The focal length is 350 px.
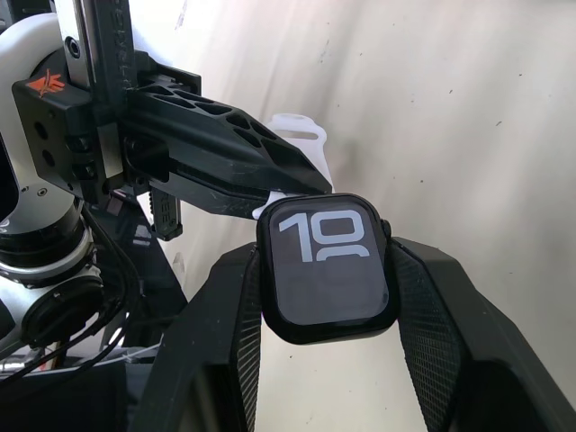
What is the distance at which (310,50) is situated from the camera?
9.69 inches

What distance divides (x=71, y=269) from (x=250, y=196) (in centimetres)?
22.1

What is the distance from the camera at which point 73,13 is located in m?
0.10

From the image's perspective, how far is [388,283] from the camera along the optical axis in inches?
3.53

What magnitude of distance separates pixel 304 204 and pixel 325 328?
0.03 meters

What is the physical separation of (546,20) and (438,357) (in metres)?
0.12

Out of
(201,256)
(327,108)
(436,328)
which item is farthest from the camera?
(201,256)

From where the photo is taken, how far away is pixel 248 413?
6.6 cm

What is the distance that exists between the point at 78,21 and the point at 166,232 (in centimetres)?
9.1

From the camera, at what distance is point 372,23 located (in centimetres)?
19.4

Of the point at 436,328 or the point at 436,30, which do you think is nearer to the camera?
the point at 436,328

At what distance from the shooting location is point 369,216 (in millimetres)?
97

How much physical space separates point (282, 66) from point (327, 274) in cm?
23.2

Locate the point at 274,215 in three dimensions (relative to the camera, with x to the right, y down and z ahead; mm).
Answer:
(-3, 1, 96)

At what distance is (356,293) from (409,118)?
0.337ft

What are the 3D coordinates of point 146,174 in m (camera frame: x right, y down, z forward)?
(-0.047, -0.013, 0.118)

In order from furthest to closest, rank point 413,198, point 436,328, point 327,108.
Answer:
point 327,108, point 413,198, point 436,328

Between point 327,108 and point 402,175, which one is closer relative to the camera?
point 402,175

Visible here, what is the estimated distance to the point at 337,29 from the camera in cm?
22.2

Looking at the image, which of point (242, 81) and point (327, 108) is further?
point (242, 81)

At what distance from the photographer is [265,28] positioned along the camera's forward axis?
0.32 metres

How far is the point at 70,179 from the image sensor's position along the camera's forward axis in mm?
116

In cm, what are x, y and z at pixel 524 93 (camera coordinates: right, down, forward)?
(8.0, -4.1, 11.8)
